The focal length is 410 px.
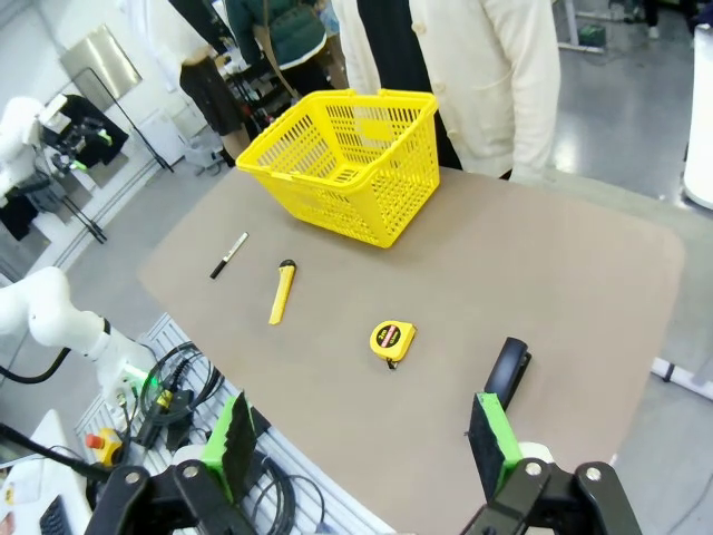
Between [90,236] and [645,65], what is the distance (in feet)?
16.867

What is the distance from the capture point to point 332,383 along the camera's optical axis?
647mm

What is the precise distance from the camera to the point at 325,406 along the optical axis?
0.626 m

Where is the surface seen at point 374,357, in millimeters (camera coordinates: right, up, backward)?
(41, -121, -632)

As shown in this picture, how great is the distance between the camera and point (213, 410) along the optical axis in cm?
74.8

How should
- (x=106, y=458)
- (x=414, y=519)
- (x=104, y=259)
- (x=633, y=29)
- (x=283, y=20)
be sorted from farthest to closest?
(x=104, y=259)
(x=633, y=29)
(x=283, y=20)
(x=106, y=458)
(x=414, y=519)

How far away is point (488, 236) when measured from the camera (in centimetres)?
65.3

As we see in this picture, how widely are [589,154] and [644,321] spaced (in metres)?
1.749

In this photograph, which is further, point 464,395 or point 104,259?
point 104,259

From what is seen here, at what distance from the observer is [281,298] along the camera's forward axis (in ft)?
2.585

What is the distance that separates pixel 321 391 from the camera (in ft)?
2.138

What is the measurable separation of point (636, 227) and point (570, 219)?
0.370ft

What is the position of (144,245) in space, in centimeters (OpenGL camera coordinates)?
(-167.8, 28.6, -304.4)

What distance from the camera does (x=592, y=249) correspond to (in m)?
0.536

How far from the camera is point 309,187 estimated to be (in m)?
0.676

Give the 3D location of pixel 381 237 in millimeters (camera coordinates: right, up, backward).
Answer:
(57, 74, -705)

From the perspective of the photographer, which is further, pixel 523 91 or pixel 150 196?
pixel 150 196

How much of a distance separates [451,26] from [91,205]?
412.8cm

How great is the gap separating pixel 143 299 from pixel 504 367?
2.630 m

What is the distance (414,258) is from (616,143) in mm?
1775

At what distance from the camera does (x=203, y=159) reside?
342.1 centimetres

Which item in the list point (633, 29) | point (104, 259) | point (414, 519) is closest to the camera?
point (414, 519)

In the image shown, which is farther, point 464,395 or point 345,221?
point 345,221
